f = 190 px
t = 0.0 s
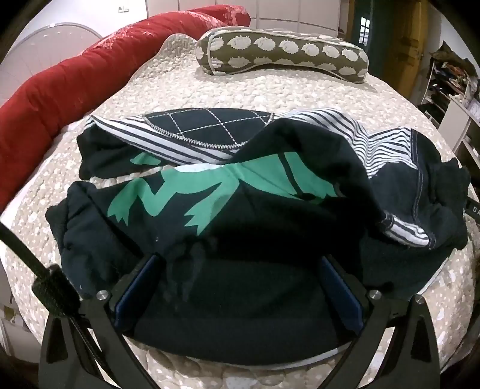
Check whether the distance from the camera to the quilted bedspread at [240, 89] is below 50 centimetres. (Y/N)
Y
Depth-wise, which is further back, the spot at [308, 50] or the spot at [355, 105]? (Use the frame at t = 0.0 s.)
the spot at [308, 50]
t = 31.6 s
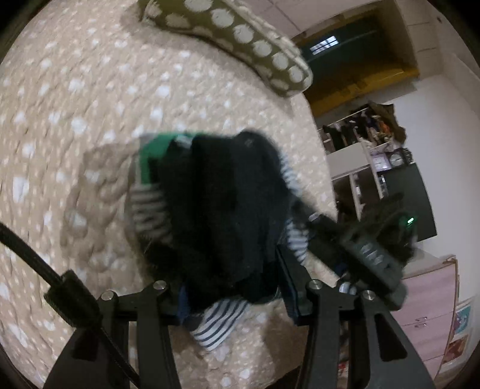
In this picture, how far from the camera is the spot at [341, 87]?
191.9 centimetres
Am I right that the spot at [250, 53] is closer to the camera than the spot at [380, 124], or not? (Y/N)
Y
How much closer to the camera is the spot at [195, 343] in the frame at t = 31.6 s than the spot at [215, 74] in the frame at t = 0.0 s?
20.9 centimetres
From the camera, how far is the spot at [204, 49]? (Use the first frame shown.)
27.6 centimetres
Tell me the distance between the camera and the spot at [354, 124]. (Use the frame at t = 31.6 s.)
171.0 centimetres
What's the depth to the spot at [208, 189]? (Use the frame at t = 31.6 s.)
9.7 centimetres
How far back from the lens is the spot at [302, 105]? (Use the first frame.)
21.1 centimetres
